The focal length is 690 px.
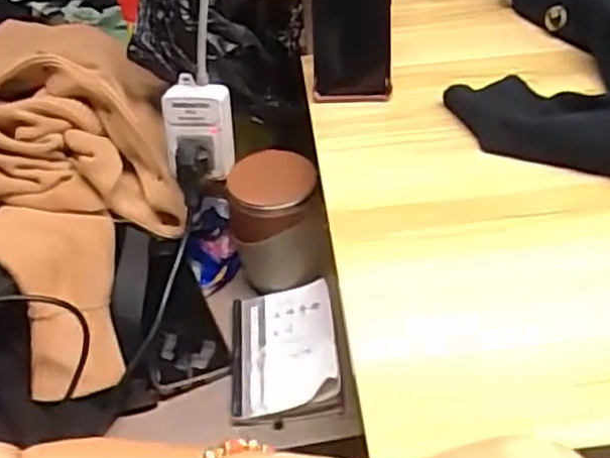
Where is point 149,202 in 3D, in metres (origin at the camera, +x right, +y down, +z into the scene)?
(-0.152, -0.027, 0.686)

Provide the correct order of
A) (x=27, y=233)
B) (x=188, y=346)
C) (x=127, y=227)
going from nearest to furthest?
(x=27, y=233) → (x=127, y=227) → (x=188, y=346)

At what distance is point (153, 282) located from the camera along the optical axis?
779 mm

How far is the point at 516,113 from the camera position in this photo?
0.631 m

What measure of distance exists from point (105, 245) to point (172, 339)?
220mm

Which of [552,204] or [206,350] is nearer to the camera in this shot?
[552,204]

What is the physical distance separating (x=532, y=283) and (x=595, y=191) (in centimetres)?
12.3

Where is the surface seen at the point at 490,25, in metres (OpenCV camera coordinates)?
(0.215, -0.235, 0.783)

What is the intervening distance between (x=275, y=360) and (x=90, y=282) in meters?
0.184

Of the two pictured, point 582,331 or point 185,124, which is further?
point 185,124

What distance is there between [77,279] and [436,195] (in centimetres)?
31.9

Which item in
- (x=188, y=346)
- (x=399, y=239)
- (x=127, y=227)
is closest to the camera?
(x=399, y=239)

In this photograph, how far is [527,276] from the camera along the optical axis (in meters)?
0.499

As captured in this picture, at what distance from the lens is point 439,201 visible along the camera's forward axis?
0.568 m

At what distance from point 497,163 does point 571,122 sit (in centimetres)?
7.2

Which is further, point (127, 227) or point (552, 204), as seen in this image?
point (127, 227)

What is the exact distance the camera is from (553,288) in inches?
19.64

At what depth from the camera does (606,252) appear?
1.694ft

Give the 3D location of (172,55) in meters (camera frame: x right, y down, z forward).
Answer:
(-0.126, -0.166, 0.657)

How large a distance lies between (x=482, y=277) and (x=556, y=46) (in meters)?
0.358

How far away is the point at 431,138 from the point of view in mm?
635

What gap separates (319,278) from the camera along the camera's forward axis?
704 millimetres

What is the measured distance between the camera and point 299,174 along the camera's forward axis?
665mm
